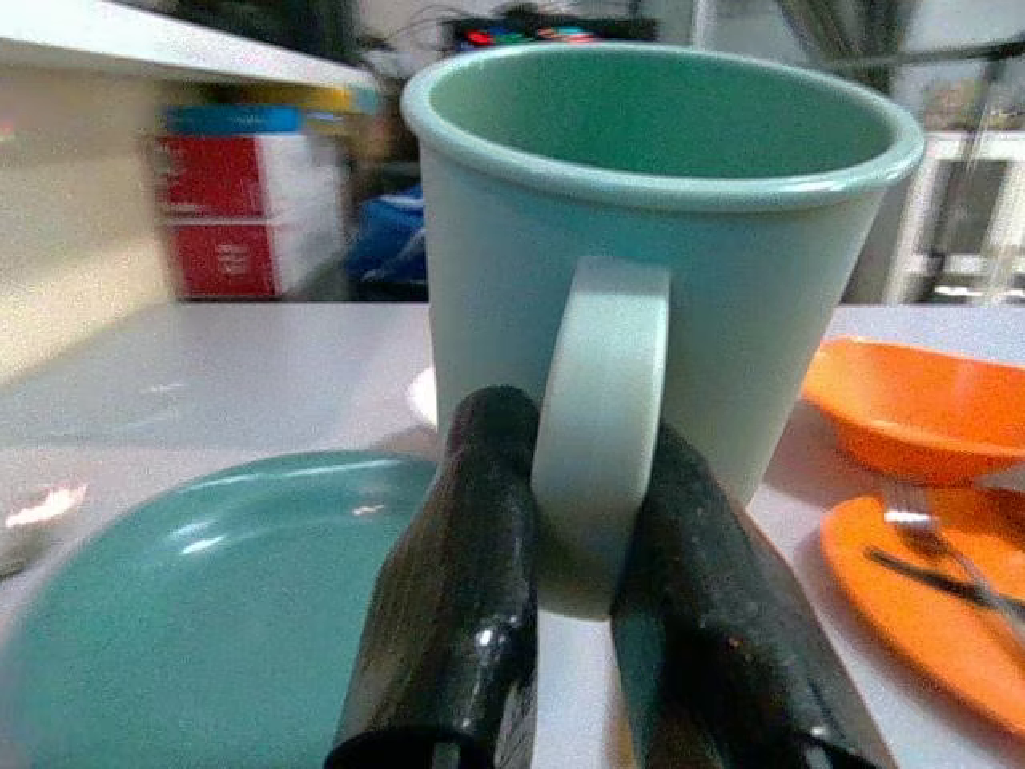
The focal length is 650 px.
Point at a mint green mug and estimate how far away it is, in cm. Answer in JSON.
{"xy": [663, 204], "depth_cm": 7.6}
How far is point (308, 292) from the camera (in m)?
0.88
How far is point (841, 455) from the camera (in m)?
0.43
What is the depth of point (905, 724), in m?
0.24
